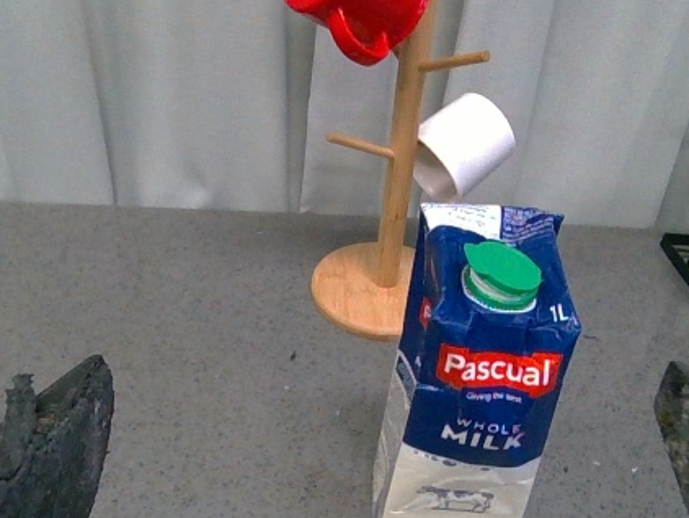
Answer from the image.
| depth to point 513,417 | 0.284m. |
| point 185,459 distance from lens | 0.422m. |
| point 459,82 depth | 0.615m. |
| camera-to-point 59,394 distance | 0.084m. |
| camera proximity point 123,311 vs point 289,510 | Point 289,510. |
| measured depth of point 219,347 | 0.515m. |
